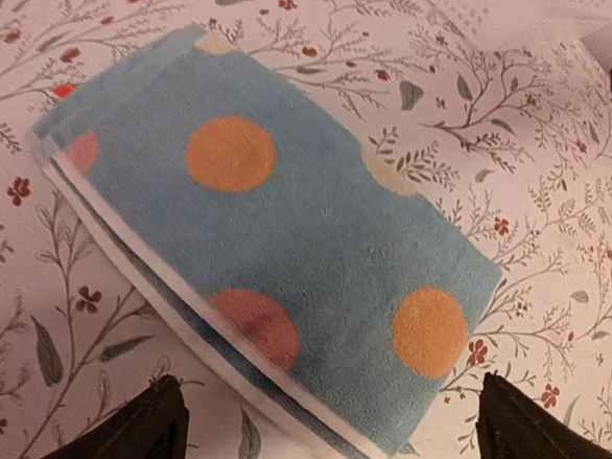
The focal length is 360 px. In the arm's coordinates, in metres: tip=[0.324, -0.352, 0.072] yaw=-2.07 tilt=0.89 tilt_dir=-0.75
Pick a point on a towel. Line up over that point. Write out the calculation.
Towel: at (303, 269)
Where the gripper would land: (297, 388)
Gap right in the image ≈ 0.001 m
Gap up in the image ≈ 0.054 m
Image right, in the arm's axes = (cos(yaw), sin(yaw)) = (cos(-2.07), sin(-2.07)) = (-0.479, -0.878)
Image up, in the arm's axes = (-sin(yaw), cos(yaw)) = (0.878, -0.479)
Move = gap right × image right + gap up × image up = 0.001 × (-0.479, -0.878) + 0.054 × (0.878, -0.479) = (0.047, -0.027) m
Goal = tip + move = (0.324, -0.352) + (0.047, -0.027) = (0.371, -0.379) m
Length of the move = √(0.047² + (-0.027)²) = 0.054 m
Already lined up (within 0.02 m)? 0.054 ≥ 0.02, so no
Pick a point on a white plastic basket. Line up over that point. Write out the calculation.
White plastic basket: at (499, 10)
Where the gripper would land: (297, 388)
Gap right in the image ≈ 0.149 m
Gap up in the image ≈ 0.267 m
Image right, in the arm's axes = (cos(yaw), sin(yaw)) = (cos(-2.07), sin(-2.07)) = (-0.479, -0.878)
Image up, in the arm's axes = (-sin(yaw), cos(yaw)) = (0.878, -0.479)
Move = gap right × image right + gap up × image up = 0.149 × (-0.479, -0.878) + 0.267 × (0.878, -0.479) = (0.163, -0.259) m
Goal = tip + move = (0.324, -0.352) + (0.163, -0.259) = (0.487, -0.611) m
Length of the move = √(0.163² + (-0.259)²) = 0.306 m
Already lined up (within 0.02 m)? 0.306 ≥ 0.02, so no
